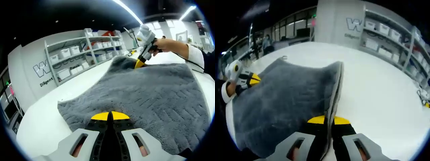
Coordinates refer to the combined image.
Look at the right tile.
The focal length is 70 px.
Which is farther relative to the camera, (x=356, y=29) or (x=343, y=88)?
(x=356, y=29)

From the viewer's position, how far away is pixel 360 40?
1587 mm

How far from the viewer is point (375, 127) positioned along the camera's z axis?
0.111 m

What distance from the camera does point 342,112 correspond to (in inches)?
5.77

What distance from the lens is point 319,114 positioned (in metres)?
0.121

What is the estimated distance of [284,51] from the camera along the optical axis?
1.814 ft

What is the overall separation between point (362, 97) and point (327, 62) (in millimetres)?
241

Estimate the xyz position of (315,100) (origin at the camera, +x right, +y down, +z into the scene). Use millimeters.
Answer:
(-24, 36, 148)

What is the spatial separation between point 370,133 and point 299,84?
0.686ft

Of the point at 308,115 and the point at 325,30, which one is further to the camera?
the point at 325,30

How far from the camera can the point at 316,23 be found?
1930 millimetres

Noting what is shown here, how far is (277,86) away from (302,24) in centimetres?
406.4

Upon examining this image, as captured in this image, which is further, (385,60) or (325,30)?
(325,30)

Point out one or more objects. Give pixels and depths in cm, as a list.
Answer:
- towel (285, 100): 13.8 cm
- table (376, 93): 19.3 cm

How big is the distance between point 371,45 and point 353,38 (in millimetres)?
651

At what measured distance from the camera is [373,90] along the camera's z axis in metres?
0.206

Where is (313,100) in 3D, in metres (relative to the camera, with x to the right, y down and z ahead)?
(-0.029, 0.037, 0.146)

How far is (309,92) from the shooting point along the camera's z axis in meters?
0.162
